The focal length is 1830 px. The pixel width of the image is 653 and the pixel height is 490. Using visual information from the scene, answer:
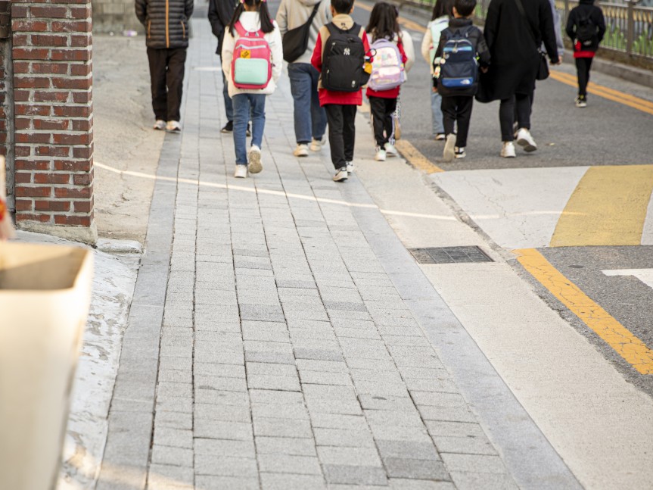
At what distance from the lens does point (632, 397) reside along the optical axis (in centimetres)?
858

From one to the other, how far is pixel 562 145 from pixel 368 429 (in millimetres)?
13648

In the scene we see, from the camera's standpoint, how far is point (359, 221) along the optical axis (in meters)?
14.4

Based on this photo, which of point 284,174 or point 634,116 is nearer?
point 284,174

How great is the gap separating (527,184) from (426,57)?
356 cm

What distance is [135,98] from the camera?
24.8 meters

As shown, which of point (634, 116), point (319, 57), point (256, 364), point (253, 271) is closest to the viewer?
point (256, 364)

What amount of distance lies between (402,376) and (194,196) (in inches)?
260

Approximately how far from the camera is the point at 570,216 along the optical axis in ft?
49.3

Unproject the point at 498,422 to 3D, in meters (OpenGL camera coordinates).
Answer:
(0.75, -0.77, -7.97)

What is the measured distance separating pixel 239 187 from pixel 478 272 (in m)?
3.96

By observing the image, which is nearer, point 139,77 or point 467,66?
point 467,66

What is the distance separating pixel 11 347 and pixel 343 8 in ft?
42.3

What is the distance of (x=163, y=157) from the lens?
17.9m

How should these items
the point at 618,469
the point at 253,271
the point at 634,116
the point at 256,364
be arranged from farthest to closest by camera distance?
the point at 634,116, the point at 253,271, the point at 256,364, the point at 618,469

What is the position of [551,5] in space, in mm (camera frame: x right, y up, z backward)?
(2354, 2496, -19110)

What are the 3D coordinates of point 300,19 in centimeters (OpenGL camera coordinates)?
(-26, 229, -1858)

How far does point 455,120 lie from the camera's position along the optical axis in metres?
19.7

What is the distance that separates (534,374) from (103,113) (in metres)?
13.5

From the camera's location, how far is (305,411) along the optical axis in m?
7.76

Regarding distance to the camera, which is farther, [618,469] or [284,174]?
[284,174]

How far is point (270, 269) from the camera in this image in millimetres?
11582

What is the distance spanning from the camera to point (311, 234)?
1333 cm
